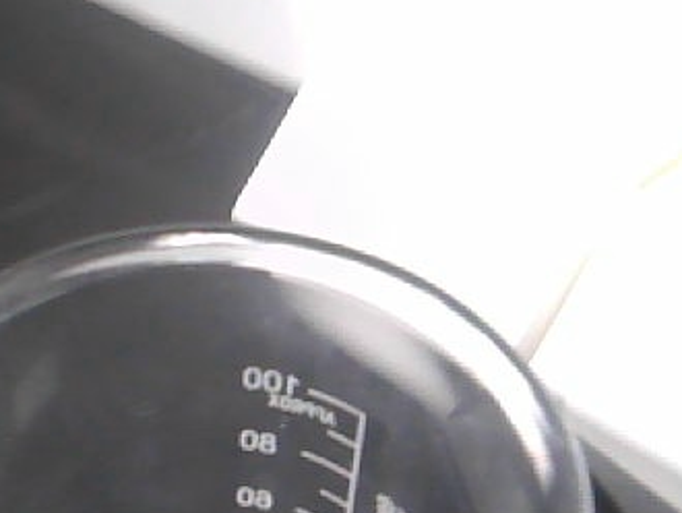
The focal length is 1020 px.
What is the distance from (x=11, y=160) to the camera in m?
0.637

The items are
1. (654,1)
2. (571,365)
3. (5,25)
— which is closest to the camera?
(571,365)

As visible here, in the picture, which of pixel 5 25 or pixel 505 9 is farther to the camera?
pixel 5 25

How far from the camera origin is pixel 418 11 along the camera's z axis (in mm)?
659

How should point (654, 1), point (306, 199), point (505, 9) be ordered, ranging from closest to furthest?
point (306, 199)
point (654, 1)
point (505, 9)

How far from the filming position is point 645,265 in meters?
0.462

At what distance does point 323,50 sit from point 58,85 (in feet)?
0.647

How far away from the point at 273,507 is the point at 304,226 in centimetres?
36.6

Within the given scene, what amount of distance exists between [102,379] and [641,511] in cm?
5.4

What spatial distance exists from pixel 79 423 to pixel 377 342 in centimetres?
3.3

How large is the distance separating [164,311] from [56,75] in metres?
0.687

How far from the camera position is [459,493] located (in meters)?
0.103

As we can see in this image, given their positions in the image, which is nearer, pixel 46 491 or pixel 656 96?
pixel 46 491

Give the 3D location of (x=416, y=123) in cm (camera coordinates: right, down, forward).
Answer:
(4.2, -7.5, 57.9)

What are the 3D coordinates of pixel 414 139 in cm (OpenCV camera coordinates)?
(4.1, -6.6, 58.2)

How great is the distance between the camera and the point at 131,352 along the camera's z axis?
0.356 feet

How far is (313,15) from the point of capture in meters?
0.715

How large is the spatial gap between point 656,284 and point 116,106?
15.93 inches

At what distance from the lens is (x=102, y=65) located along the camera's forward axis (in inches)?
30.54

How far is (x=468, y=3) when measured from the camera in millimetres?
640

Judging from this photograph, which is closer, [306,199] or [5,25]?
[306,199]

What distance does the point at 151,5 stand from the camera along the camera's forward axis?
2.666 feet

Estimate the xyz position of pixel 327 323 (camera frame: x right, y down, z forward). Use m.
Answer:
(-0.001, 0.007, 0.108)
